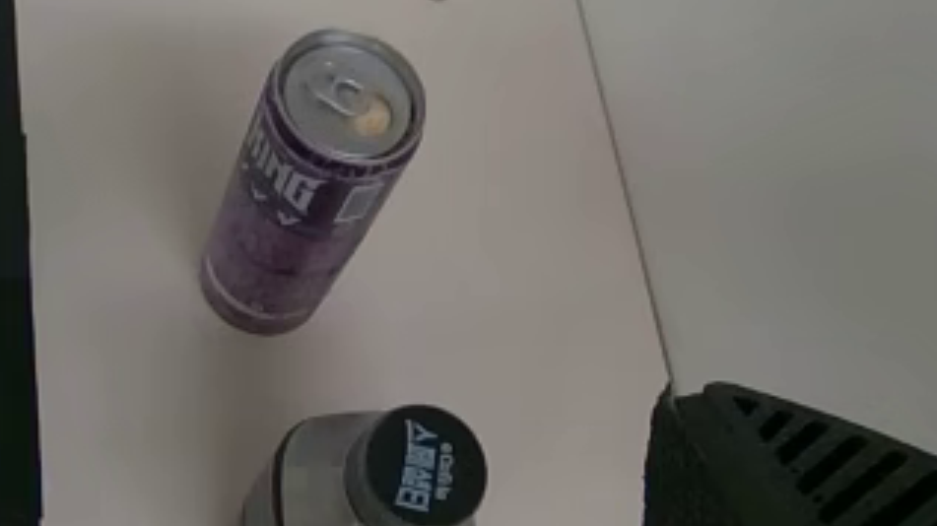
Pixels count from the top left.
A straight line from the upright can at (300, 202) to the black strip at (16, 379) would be 15.5 cm long.
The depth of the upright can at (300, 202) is 41.4 cm.
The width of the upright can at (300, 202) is 5.5 cm.
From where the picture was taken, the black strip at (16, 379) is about 48.7 cm away.
